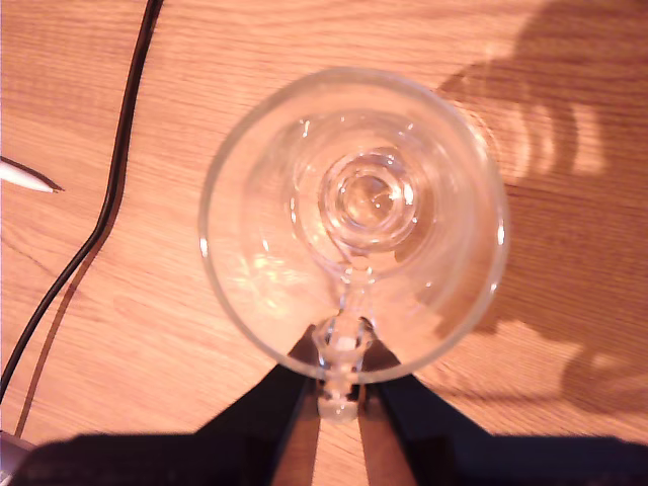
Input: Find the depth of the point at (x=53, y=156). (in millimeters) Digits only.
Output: 234
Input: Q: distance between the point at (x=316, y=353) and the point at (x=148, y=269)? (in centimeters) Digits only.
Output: 15.1
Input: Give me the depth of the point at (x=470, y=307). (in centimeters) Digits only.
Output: 20.3
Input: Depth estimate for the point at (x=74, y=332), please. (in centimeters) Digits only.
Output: 24.7
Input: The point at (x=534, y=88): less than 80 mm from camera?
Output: no
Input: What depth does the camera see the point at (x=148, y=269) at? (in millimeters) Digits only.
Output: 233
